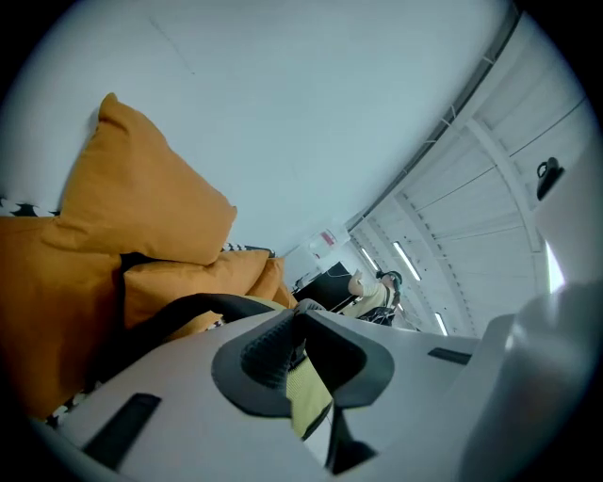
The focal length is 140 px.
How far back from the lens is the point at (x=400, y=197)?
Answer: 2.11 m.
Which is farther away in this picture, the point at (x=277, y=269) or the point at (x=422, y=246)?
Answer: The point at (x=422, y=246).
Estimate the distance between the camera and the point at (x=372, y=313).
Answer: 0.93 m.
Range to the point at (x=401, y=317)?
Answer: 3.98 m.
